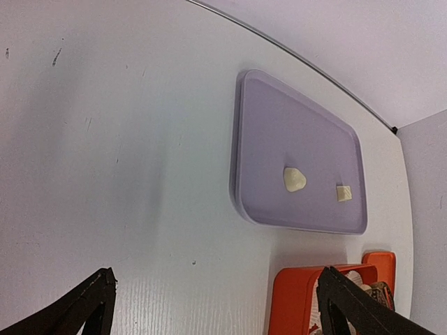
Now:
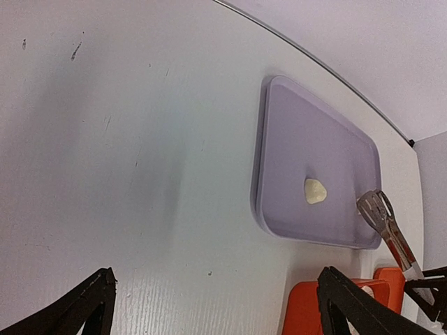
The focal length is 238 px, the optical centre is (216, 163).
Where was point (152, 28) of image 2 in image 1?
[128, 31]
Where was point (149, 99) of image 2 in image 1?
[127, 99]
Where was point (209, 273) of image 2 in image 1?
[194, 263]
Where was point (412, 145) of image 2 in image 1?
[395, 132]
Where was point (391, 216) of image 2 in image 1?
moved
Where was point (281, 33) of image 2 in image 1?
[257, 28]
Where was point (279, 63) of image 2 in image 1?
[254, 58]
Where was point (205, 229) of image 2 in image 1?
[186, 220]
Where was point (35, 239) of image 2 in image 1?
[25, 237]
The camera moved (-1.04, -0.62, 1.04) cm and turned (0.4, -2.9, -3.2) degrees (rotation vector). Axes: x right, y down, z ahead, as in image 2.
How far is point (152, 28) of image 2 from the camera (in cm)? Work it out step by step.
Same point in image 1: (128, 31)
Lens distortion: too large to triangulate
Estimated depth ~ 24.8 cm
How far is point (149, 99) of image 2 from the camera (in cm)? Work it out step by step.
Same point in image 1: (127, 99)
Lens distortion: too large to triangulate
Estimated depth ~ 22.5 cm
